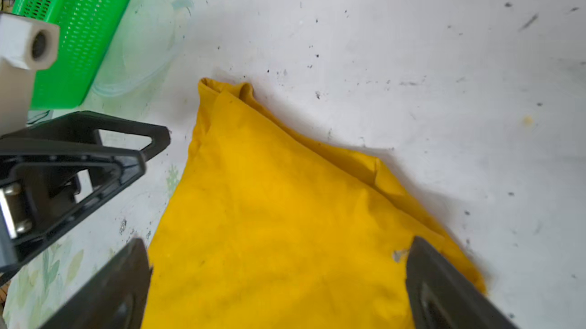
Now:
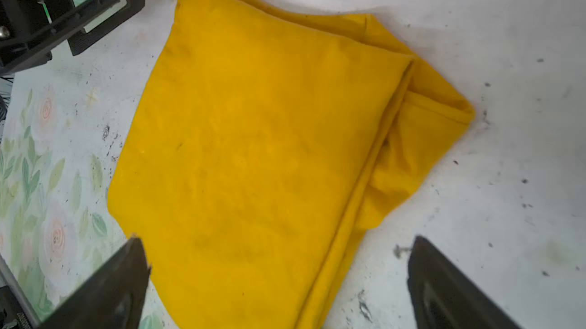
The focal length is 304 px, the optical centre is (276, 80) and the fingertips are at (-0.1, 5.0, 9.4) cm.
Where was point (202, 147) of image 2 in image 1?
[224, 270]
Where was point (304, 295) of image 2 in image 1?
out of view
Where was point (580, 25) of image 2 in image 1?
[542, 163]
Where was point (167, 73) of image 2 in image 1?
[197, 182]
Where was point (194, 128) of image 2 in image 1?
[218, 248]
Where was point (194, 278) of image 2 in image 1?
out of view
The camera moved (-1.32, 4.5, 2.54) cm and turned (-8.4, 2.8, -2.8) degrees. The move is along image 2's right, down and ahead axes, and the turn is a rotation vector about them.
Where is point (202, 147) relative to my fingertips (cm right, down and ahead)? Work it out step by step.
In image 1: (224, 270)
Lens distortion: small, but non-square pixels can throw off triangulation
Depth by eye ~ 22.4 cm
Right of the camera ~ -5.4 cm
Down from the camera ~ 4.6 cm
Offset = (right, down, depth) - fingertips = (-5.4, 4.6, 22.4) - (-0.1, 5.0, 9.4) = (-5.3, -0.4, 13.0) cm
Between the fingers? no
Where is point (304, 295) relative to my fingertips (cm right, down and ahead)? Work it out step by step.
In image 1: out of view, so can't triangulate
Depth by eye ~ 16.7 cm
Right of the camera ~ 1.5 cm
Down from the camera ~ 11.0 cm
Offset = (right, down, depth) - fingertips = (1.5, 11.0, 16.7) - (-0.1, 5.0, 9.4) = (1.6, 6.0, 7.3) cm
Between the fingers? no
